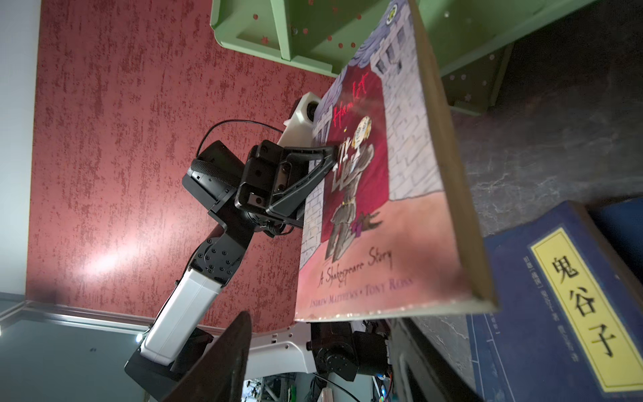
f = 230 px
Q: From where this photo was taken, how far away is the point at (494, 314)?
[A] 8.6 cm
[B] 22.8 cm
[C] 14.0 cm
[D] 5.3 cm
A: B
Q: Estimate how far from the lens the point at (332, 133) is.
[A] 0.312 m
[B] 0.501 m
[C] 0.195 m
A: C
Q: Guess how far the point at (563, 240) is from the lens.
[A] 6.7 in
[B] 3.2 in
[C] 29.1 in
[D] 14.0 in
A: A
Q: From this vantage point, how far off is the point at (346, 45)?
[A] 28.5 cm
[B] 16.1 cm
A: A
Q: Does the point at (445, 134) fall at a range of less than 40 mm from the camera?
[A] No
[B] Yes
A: A
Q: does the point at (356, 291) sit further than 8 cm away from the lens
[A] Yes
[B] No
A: A
